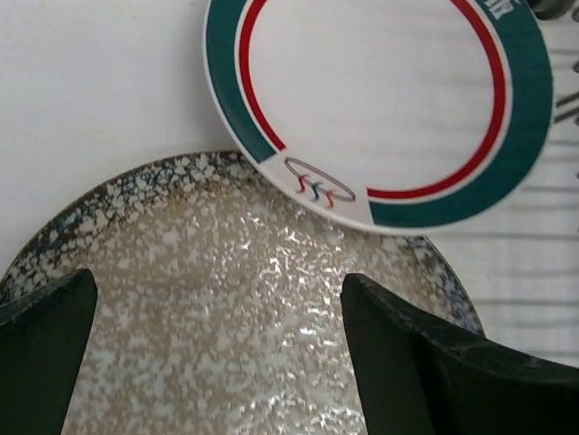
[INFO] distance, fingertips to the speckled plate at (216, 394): 12 cm
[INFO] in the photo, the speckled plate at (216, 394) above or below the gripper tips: below
